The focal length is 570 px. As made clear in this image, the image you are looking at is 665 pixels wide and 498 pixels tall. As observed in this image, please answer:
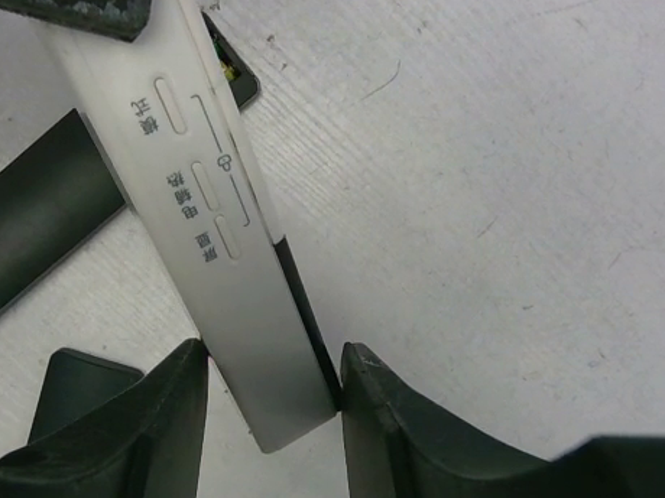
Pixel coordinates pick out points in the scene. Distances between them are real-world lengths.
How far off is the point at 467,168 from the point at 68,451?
0.608ft

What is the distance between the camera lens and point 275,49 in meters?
0.215

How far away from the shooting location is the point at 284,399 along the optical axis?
0.429 feet

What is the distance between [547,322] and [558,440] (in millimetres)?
50

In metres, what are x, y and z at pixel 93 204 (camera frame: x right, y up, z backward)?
(-0.087, 0.016, -0.200)

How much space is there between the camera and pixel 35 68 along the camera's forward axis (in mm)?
207

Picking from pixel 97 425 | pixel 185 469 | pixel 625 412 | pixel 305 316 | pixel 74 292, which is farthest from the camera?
pixel 625 412

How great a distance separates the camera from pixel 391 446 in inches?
3.19

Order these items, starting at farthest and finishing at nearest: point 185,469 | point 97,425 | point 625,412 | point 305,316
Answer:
point 625,412, point 305,316, point 185,469, point 97,425

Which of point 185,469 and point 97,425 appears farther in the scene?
point 185,469

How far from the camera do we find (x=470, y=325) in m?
0.229

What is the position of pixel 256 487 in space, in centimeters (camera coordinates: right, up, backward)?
(-3.1, -9.8, -22.6)

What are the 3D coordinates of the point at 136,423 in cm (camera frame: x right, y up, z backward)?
(-3.0, -2.7, -8.5)

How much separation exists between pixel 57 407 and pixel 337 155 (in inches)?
5.79

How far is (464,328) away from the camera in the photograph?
0.751ft

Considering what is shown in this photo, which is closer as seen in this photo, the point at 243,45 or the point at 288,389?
the point at 288,389

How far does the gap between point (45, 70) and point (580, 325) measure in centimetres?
22.9

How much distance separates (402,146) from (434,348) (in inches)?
3.15

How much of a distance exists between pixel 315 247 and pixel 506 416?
0.341 ft

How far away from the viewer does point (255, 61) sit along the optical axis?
0.704 feet

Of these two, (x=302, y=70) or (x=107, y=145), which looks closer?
(x=107, y=145)

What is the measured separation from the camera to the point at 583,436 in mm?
237

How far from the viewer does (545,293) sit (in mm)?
231
